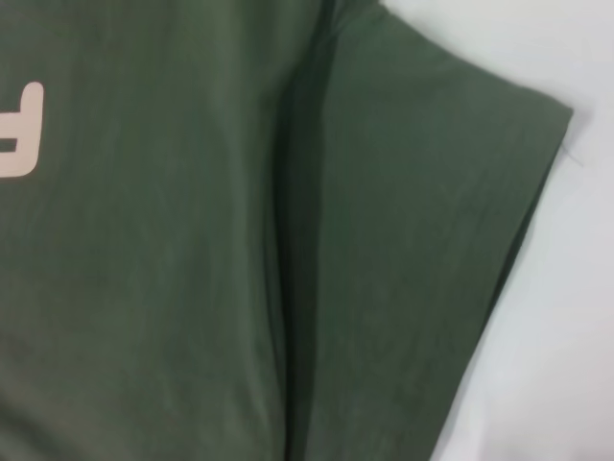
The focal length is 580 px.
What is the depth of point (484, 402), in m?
0.220
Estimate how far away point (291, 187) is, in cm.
24.8
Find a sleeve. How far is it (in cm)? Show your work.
Pixel: (416, 158)
Edges: (279, 208), (495, 297)
Apparent span = √((495 - 279)² + (297 - 208)²) = 234 px
True span ≈ 9.4 cm
Depth = focal length × true span / apparent span = 580 × 9.4 / 234 = 23.3 cm
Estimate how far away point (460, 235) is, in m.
0.229
